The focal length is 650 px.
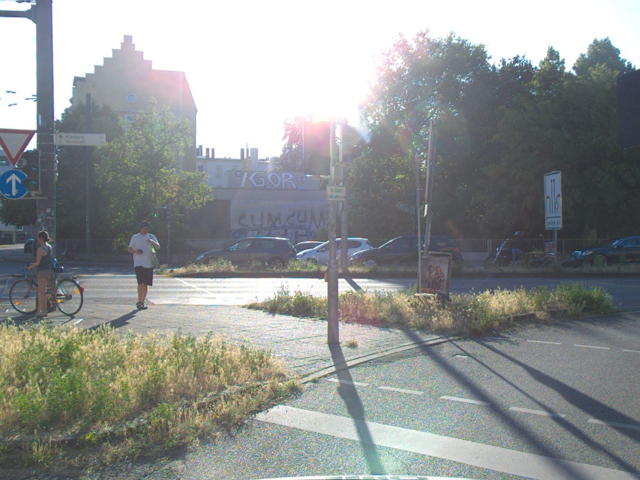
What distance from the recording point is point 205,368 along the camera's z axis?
667 cm

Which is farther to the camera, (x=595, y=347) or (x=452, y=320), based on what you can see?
(x=452, y=320)

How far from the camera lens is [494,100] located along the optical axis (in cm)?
5077

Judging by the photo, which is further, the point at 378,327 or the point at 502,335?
the point at 378,327

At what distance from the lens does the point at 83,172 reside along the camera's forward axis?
45378 mm

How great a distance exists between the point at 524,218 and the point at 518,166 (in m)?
3.54

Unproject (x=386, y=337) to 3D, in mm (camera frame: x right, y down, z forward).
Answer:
(1032, 1429, 9978)

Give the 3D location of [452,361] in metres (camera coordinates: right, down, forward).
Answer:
(1.70, 1.50, 8.27)

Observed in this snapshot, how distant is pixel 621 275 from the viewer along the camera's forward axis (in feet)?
74.4

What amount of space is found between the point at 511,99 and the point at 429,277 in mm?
41902

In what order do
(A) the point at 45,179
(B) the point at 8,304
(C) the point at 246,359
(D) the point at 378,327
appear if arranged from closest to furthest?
(C) the point at 246,359, (D) the point at 378,327, (B) the point at 8,304, (A) the point at 45,179

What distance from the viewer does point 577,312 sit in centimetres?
1282

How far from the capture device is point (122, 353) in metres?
7.38

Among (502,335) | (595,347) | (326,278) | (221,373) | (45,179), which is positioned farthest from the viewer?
(45,179)

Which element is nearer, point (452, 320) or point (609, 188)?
point (452, 320)

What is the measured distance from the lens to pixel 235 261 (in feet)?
86.3

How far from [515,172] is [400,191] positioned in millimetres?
7253

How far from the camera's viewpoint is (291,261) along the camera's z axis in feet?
79.3

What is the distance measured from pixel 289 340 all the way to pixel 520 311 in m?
5.04

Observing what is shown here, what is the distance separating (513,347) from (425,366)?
6.78 ft

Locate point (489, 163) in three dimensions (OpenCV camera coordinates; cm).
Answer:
(1193, -520, 4521)

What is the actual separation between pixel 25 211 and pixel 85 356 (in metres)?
43.2

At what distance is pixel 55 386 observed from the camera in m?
5.72
